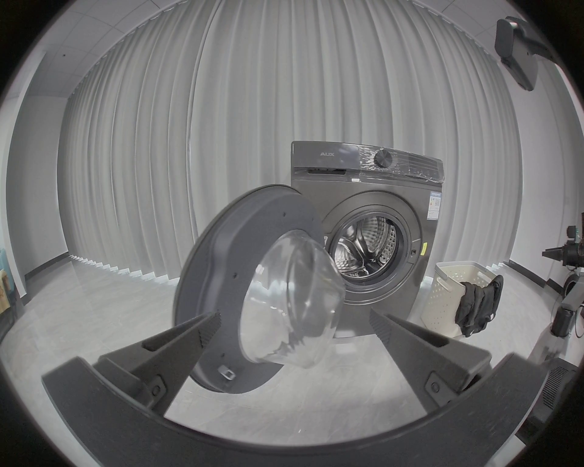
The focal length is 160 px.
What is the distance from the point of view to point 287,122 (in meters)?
0.823

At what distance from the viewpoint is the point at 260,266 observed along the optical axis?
0.230m

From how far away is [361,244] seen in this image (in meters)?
0.832

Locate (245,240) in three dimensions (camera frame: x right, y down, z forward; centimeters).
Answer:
(-5.8, 0.9, 19.6)

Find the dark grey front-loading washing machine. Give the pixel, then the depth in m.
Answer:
[398,188], 0.470 m

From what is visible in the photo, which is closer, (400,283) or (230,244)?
(230,244)

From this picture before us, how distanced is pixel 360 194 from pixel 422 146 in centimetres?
79.1

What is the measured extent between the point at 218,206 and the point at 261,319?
34.89 inches

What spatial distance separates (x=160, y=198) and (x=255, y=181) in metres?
0.741

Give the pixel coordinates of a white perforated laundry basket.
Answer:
[442,295]

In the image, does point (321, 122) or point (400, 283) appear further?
point (321, 122)

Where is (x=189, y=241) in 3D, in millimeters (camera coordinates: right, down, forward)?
(-718, 57, 1005)

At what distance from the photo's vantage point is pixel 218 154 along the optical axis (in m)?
0.834

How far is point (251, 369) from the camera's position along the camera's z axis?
23.4 cm

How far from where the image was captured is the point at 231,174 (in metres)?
0.850

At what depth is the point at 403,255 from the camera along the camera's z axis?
0.549 m

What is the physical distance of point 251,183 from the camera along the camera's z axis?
88.4cm

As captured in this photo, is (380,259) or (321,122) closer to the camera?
(380,259)

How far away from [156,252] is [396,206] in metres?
1.603
